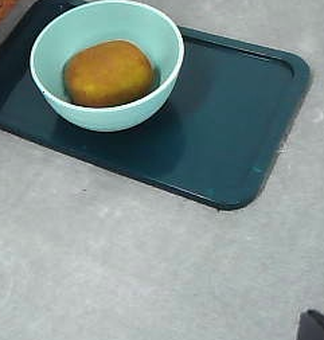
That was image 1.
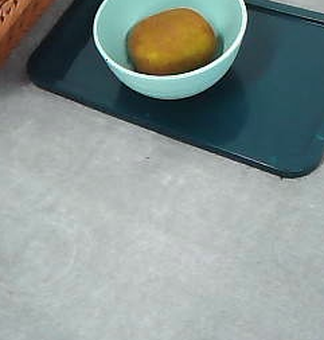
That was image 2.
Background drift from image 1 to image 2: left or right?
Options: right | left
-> right
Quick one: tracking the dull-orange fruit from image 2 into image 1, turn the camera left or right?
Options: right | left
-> left
